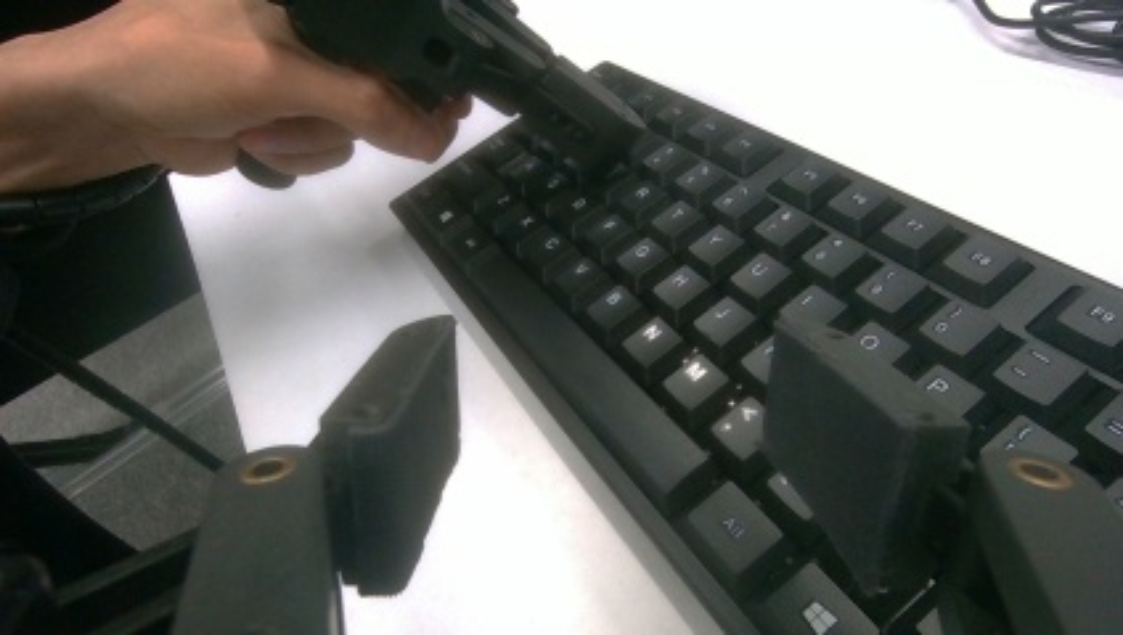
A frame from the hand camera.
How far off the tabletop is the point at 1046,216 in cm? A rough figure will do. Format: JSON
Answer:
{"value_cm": 0}
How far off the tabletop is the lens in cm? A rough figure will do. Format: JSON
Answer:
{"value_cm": 16}
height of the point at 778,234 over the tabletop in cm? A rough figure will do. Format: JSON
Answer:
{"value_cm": 2}
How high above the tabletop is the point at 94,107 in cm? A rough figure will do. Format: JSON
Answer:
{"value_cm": 10}
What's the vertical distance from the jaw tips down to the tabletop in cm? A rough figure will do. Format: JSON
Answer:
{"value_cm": 7}
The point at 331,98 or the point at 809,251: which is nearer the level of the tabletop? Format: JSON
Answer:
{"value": "point at 809,251"}
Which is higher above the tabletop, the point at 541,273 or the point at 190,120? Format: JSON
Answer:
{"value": "point at 190,120"}
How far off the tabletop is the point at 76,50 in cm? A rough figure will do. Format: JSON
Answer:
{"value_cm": 11}
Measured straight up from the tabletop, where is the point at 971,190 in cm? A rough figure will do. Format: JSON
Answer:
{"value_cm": 0}
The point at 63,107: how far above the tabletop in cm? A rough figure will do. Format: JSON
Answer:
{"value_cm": 10}
